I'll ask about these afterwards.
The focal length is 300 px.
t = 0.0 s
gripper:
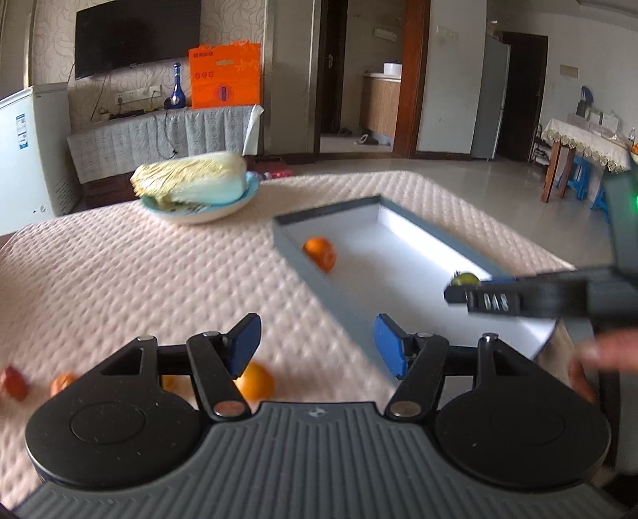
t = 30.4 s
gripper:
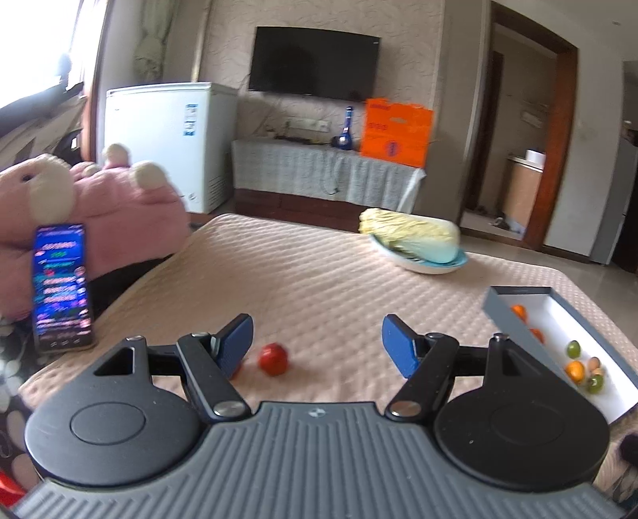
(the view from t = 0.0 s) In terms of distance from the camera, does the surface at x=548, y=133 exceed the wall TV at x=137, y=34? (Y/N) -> Y.
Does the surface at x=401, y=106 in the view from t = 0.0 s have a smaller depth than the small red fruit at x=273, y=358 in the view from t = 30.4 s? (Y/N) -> N.
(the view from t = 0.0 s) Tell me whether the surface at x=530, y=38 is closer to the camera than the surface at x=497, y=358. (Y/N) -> N.
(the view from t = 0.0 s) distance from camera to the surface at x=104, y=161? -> 1.39 m.
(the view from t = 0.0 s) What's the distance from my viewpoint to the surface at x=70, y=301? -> 0.26 m.
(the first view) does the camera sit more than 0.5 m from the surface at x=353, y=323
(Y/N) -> N.
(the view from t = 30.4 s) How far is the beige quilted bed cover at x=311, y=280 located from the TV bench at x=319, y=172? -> 1.48 m.
